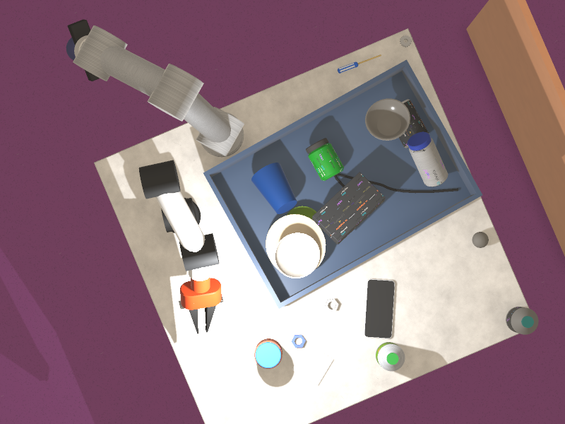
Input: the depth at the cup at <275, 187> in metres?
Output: around 4.01 metres
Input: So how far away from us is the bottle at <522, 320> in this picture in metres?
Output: around 3.95 metres
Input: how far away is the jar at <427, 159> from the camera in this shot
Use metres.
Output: around 4.00 metres
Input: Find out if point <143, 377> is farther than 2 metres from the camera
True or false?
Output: true
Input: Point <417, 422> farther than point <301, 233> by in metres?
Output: around 0.88 metres
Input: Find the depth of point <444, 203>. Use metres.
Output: around 4.11 metres
